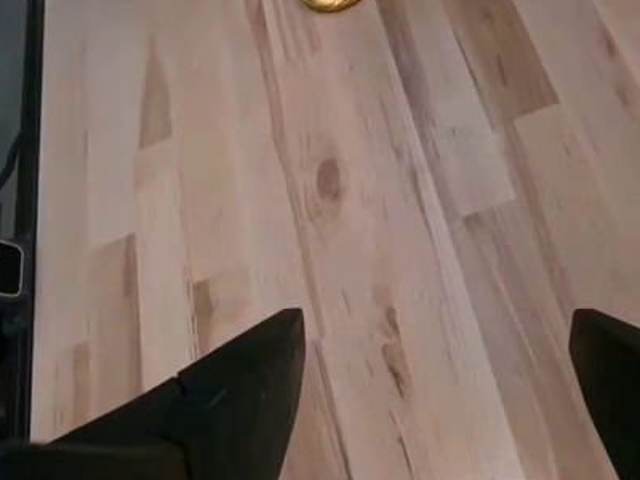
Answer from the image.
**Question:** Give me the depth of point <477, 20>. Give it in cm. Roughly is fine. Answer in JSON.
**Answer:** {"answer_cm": 34}

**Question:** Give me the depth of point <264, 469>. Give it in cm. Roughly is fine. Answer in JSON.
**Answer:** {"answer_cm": 8}

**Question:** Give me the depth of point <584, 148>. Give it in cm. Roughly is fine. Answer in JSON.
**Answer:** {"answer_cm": 28}

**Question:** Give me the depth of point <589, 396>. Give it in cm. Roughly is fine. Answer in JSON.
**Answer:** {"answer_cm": 9}

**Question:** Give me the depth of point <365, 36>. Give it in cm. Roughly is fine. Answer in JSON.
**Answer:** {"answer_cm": 38}

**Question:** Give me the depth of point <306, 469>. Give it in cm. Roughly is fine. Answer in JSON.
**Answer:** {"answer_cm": 30}

